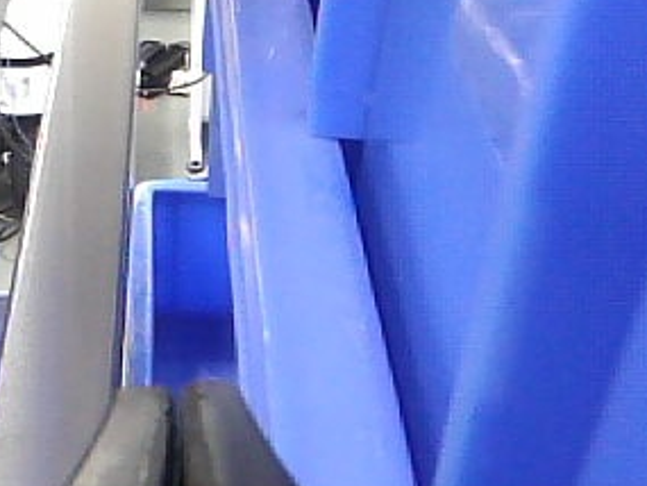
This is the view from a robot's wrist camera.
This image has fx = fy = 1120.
From the camera, how far is the surface at [76, 212]? About 44.0 cm.
Is the surface at [627, 266] nearer the camera than the surface at [284, 291], or is it the reverse? The surface at [627, 266].
Depth of the surface at [23, 348] from the viewer? About 36.5 cm.
Can you tell how far the surface at [364, 316] is from the camera? About 18.3 cm.
Is the surface at [257, 462] nearer the camera than the surface at [600, 412], or is it the reverse? The surface at [257, 462].
If you stretched a string from the surface at [600, 412] straight to the surface at [23, 348], how long would it be? About 27.0 cm.
Checking: how far is the surface at [76, 212] from the surface at [284, 291]? About 27.1 cm.
